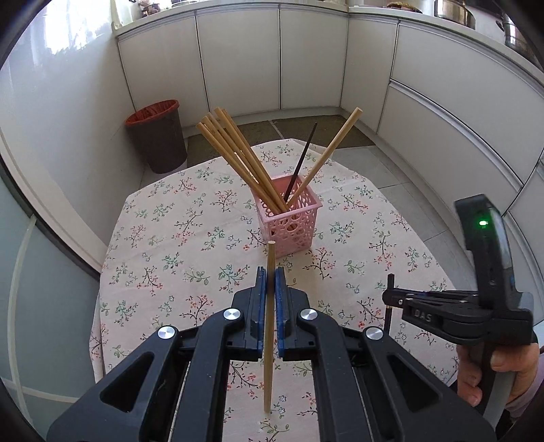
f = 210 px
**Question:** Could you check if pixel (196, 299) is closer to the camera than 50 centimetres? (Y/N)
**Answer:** Y

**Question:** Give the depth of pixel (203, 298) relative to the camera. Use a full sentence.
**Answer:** From the viewpoint of this photo, pixel (203, 298) is 28.8 centimetres away.

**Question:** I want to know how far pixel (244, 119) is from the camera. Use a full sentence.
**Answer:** Relative to the camera, pixel (244, 119) sits at a depth of 111.3 centimetres.

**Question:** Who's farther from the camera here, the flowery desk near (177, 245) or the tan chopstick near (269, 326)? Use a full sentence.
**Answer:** Comparing the tan chopstick near (269, 326) and the flowery desk near (177, 245), the more distant object is the flowery desk.

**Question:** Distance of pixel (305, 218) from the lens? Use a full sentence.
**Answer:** In camera coordinates, pixel (305, 218) has a depth of 27.4 centimetres.

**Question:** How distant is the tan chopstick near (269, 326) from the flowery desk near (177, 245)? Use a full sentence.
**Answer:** The flowery desk near (177, 245) and the tan chopstick near (269, 326) are 28.4 centimetres apart.

